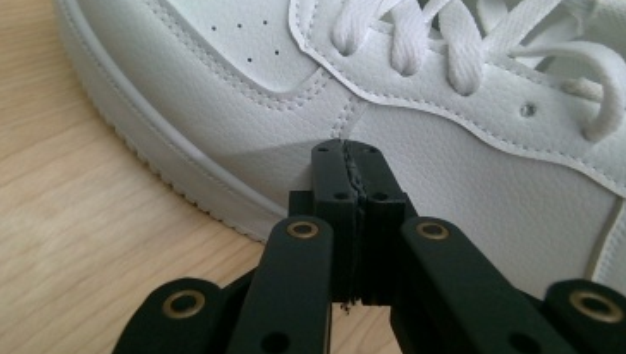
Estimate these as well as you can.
What's the distance from my viewpoint to the surface at (217, 181), in cm? Use a full sentence.
The surface at (217, 181) lies at roughly 12.5 centimetres from the camera.
Need the farther of the surface at (155, 167) and the surface at (368, 83) from the camera. Use a full sentence.
Of the pair the surface at (155, 167) and the surface at (368, 83), the one farther out is the surface at (155, 167).
Tell me the distance from the camera to the surface at (305, 121). (in cm) Tell me briefly.
The surface at (305, 121) is at a depth of 10.7 centimetres.
Based on this photo, what's the distance between the surface at (549, 88) and the surface at (227, 263), in cm? Use a full sentence.
The surface at (549, 88) and the surface at (227, 263) are 11.3 centimetres apart.
Work out how far the surface at (549, 88) is from the camera's viewpoint. (in cm) Use a full sentence.
The camera is separated from the surface at (549, 88) by 10.0 centimetres.
